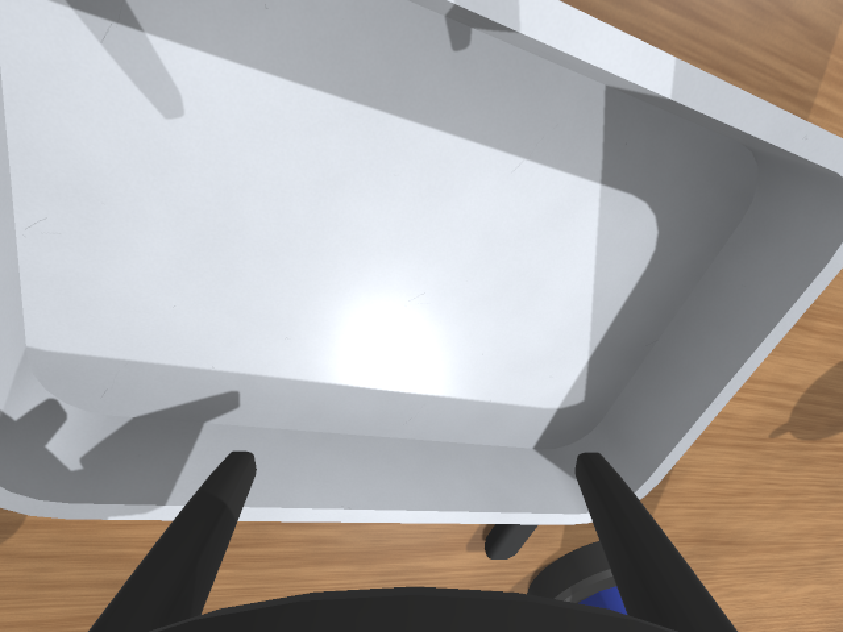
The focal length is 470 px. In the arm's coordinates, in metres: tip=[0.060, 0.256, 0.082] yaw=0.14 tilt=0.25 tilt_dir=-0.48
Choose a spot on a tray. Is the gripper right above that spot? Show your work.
Tray: at (381, 254)
Spot straight below the gripper: (373, 292)
Offset right in the image ≈ 0.003 m
Offset up in the image ≈ 0.014 m
Image right, in the arm's axes = (cos(yaw), sin(yaw)) = (cos(0.14), sin(0.14)) = (0.990, 0.140)
Image up, in the arm's axes = (-sin(yaw), cos(yaw)) = (-0.140, 0.990)
Move = offset right · image right + offset up · image up = 0.003 · (0.990, 0.140) + 0.014 · (-0.140, 0.990) = (0.001, 0.014) m
Target = tip + move = (0.060, 0.256) + (0.001, 0.014) = (0.061, 0.270) m
Length of the move = √(0.001² + 0.014²) = 0.014 m
Lined up (within 0.02 m)? 0.014 < 0.02, so yes
